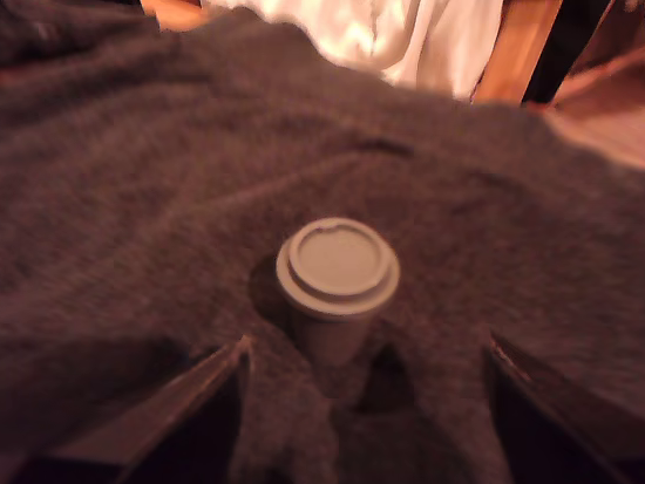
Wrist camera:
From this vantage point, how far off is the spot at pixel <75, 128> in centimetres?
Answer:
25.8
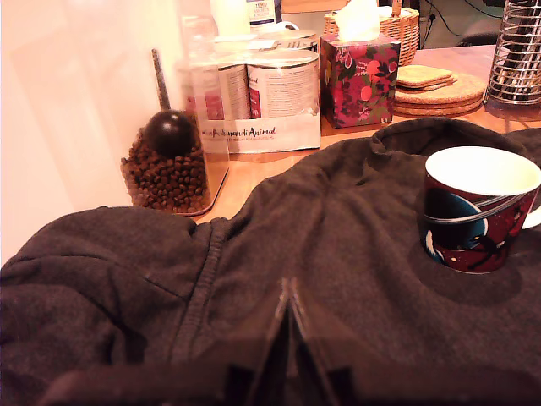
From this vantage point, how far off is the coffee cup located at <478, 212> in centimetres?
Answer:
29.2
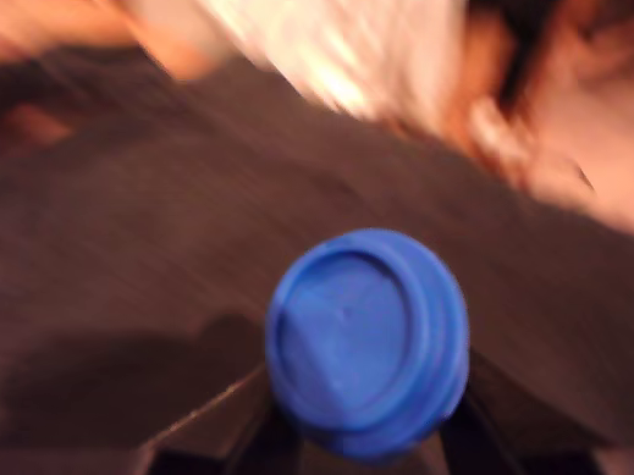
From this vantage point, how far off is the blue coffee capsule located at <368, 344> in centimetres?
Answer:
8.3
